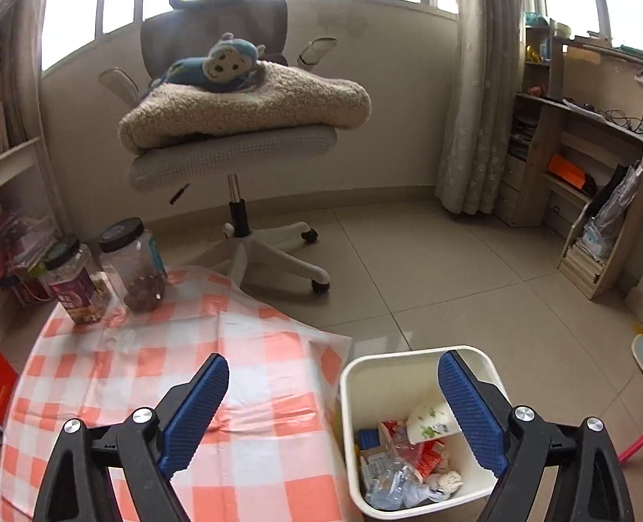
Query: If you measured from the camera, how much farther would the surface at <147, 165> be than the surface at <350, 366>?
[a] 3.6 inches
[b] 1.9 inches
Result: a
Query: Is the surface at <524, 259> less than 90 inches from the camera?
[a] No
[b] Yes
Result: b
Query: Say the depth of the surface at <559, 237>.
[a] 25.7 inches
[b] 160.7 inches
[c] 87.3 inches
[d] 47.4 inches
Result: d
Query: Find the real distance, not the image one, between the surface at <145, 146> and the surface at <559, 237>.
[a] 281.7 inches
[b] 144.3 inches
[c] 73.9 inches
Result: c
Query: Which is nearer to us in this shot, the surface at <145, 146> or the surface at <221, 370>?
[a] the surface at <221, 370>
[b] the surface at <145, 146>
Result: a
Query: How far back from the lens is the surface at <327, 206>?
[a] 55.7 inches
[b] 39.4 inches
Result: a
